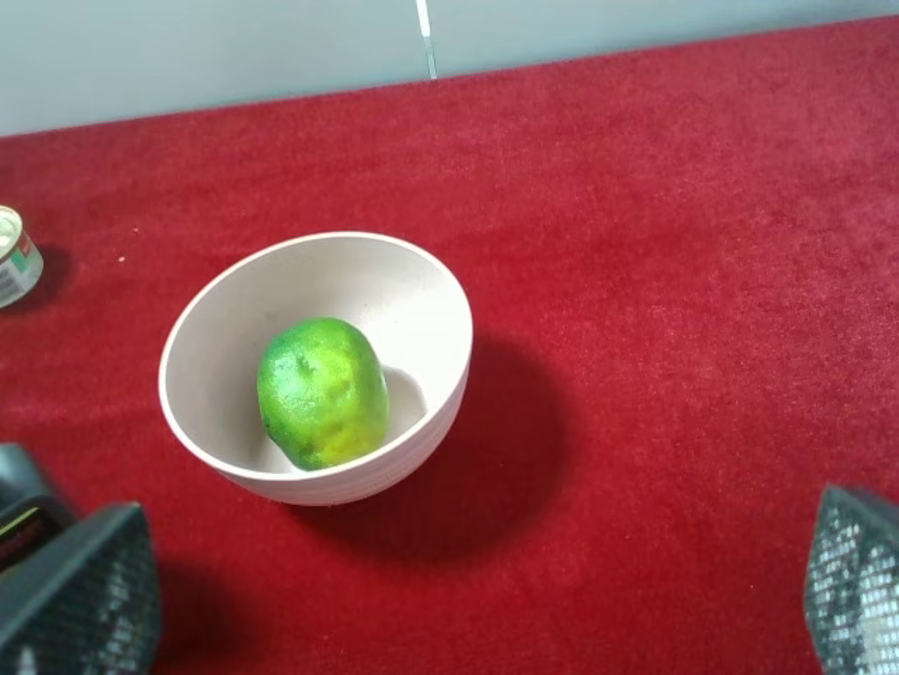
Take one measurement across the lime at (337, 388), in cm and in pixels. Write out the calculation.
Real size ≈ 6.1 cm
Edge pixels: (261, 413), (383, 373)
Size in pixels = √((383 - 261)² + (413 - 373)²) = 128 px
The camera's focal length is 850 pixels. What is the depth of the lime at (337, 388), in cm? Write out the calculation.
Depth = focal length · real size / size in pixels = 850 · 6.1 / 128 = 40.5 cm
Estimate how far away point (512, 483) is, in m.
0.426
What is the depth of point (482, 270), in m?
0.518
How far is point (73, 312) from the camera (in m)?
0.533
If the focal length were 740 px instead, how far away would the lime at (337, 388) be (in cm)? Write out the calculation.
Depth = focal length · real size / size in pixels = 740 · 6.1 / 128 = 35.3 cm
